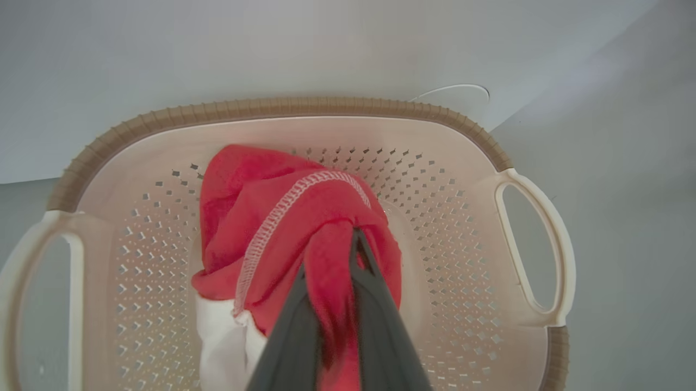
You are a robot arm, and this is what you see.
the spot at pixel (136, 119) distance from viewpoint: 16.6 cm
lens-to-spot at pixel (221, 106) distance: 19.5 cm
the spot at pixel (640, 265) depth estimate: 44.8 cm
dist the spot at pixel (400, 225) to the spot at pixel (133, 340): 27.3 cm
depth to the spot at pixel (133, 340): 17.9 cm
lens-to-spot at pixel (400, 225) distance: 33.2 cm
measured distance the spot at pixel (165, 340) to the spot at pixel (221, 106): 19.2 cm
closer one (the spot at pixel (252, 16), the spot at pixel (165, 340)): the spot at pixel (252, 16)
